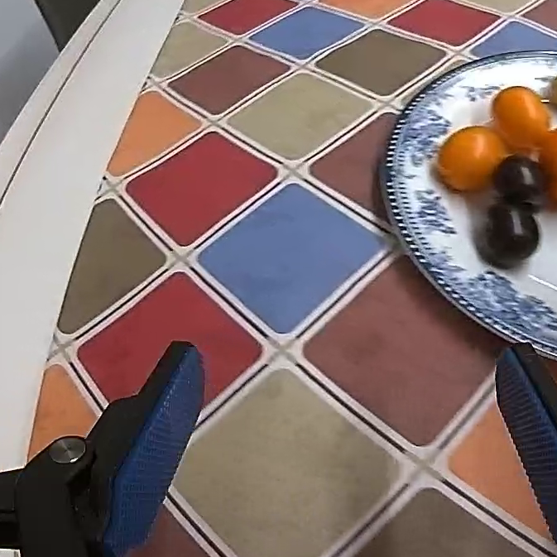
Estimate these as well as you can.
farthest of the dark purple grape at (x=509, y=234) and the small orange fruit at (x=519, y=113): small orange fruit
